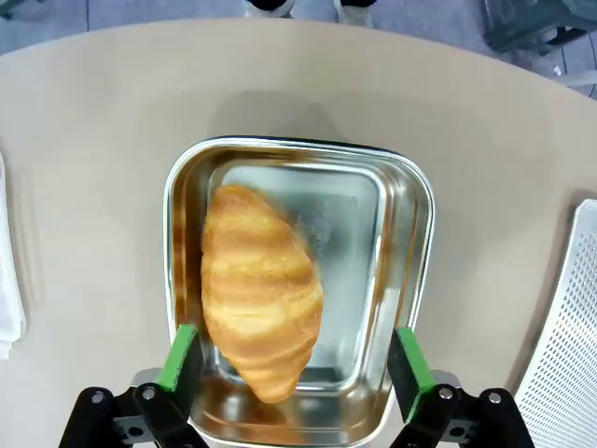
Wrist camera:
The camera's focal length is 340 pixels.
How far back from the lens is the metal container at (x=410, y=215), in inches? About 7 inches
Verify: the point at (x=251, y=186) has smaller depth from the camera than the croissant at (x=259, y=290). No
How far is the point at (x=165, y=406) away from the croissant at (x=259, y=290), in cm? About 9 centimetres
